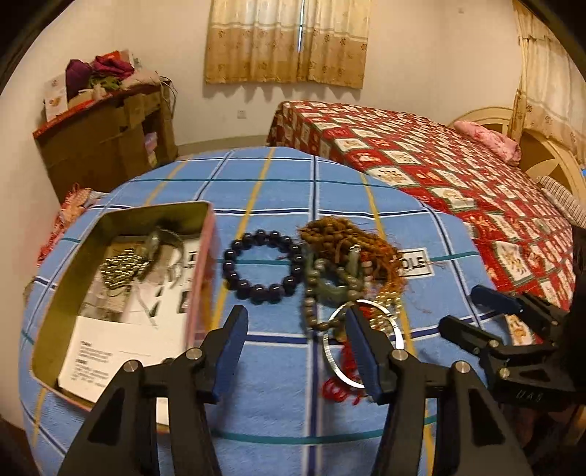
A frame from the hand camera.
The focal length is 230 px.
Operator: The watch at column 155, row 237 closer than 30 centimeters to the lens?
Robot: yes
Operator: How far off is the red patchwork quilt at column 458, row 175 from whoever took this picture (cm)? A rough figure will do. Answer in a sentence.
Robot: Along the camera's viewing axis, the red patchwork quilt at column 458, row 175 is 46 centimeters out.
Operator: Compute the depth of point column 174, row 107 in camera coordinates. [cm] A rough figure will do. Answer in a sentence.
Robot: Point column 174, row 107 has a depth from the camera of 153 centimeters.
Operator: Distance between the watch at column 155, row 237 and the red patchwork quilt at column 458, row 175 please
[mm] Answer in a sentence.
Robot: Taking depth into account, the watch at column 155, row 237 and the red patchwork quilt at column 458, row 175 are 665 millimeters apart.
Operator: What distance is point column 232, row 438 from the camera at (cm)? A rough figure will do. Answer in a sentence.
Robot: From the lens, point column 232, row 438 is about 10 centimeters away.
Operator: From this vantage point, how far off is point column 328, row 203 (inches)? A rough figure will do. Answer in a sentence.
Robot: Along the camera's viewing axis, point column 328, row 203 is 11 inches out.
